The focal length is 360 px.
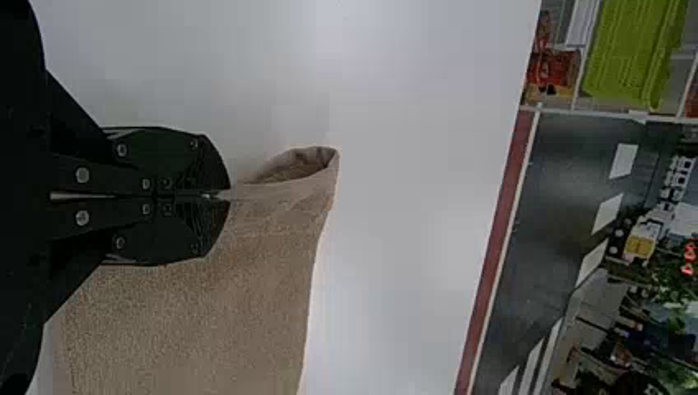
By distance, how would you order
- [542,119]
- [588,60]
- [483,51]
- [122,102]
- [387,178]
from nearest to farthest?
[122,102]
[387,178]
[483,51]
[588,60]
[542,119]

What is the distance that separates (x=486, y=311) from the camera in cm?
312.4

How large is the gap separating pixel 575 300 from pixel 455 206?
6407mm

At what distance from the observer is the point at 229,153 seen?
22.7cm

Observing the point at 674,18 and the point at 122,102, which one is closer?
the point at 122,102

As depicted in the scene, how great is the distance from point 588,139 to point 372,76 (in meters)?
4.628

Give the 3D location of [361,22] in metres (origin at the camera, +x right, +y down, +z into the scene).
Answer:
(0.009, -0.133, 0.273)

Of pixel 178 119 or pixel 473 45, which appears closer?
pixel 178 119

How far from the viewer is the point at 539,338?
462.2cm

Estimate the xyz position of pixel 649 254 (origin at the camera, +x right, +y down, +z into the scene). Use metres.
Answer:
(5.923, 1.153, 6.962)

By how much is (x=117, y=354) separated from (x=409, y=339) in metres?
0.346

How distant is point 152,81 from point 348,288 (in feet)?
0.802

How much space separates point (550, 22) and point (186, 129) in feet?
5.401

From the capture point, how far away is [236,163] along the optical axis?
23.2 centimetres

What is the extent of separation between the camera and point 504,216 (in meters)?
2.873

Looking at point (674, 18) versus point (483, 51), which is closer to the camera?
point (483, 51)

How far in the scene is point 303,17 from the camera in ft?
0.779

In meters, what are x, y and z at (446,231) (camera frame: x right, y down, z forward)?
(0.126, 0.045, 0.459)

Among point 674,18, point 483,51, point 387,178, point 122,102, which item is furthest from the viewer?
point 674,18

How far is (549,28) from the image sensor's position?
1.327m

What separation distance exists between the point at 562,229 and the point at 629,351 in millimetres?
4248

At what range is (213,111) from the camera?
21.3cm

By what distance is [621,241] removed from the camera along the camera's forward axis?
7.089 m
